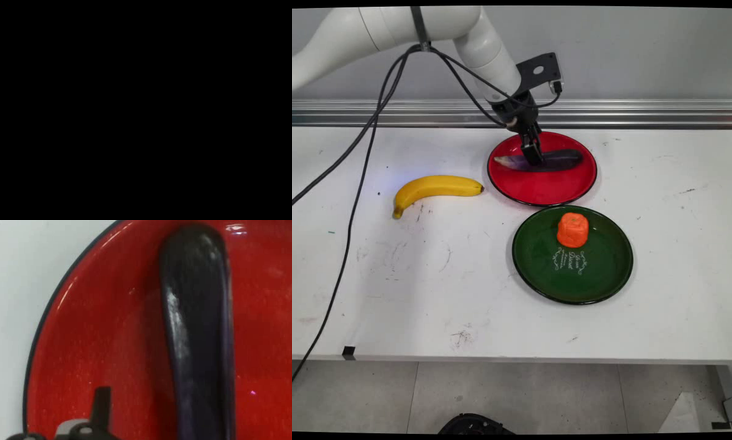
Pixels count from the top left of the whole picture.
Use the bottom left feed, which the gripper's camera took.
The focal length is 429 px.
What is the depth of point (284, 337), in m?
0.23
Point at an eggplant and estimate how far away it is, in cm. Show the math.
Position in the image: (197, 329)
Edge pixels: (169, 348), (233, 343)
Size in pixels = √((233 − 169)² + (348 − 343)²) = 64 px
Actual size ≈ 3.2 cm
Depth = focal length × actual size / size in pixels = 429 × 3.2 / 64 = 21.5 cm
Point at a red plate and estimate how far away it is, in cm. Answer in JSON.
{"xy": [90, 359], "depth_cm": 24.9}
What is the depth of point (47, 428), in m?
0.23
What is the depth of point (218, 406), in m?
0.21
